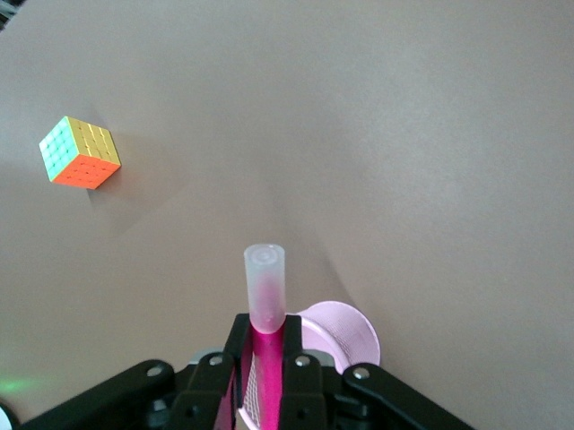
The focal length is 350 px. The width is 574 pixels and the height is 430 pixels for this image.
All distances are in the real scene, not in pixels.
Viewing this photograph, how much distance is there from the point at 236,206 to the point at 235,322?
222mm

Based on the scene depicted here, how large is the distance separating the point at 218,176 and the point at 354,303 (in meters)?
0.195

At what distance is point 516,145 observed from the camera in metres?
0.261

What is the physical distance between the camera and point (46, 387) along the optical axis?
47.6 cm

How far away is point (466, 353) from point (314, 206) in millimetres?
173

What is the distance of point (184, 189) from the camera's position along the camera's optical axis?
0.398m

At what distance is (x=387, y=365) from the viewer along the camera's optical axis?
0.289 meters

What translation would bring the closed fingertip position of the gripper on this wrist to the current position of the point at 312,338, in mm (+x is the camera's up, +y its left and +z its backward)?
(-13, -25, -54)

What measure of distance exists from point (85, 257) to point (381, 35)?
0.444 metres

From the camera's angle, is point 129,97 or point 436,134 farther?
point 129,97

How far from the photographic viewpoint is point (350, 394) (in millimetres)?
107

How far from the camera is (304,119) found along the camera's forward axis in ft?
1.115

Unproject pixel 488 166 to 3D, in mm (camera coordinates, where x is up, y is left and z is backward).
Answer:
(41, -155, -268)

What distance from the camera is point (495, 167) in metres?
0.266

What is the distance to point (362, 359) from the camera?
0.253 metres

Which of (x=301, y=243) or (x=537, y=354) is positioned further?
(x=301, y=243)

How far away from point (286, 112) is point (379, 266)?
0.176 metres

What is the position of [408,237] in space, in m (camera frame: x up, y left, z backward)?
(-0.016, -0.099, -0.290)

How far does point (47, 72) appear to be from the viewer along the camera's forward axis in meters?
0.535

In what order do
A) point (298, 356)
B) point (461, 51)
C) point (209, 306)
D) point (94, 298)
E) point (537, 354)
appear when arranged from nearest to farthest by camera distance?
1. point (298, 356)
2. point (537, 354)
3. point (461, 51)
4. point (209, 306)
5. point (94, 298)

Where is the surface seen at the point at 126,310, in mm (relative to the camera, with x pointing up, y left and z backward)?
(-112, 198, -422)

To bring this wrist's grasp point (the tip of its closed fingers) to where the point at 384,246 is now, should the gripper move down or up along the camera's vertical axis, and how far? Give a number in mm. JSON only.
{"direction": "up", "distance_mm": 38}

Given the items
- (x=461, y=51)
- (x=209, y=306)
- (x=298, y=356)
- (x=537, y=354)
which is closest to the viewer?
(x=298, y=356)

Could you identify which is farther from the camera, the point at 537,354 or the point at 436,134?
the point at 436,134

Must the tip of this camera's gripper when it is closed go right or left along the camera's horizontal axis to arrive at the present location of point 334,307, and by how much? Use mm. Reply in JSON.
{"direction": "right", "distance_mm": 48}

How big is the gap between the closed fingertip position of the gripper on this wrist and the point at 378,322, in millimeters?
158

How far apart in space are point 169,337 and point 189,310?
43mm
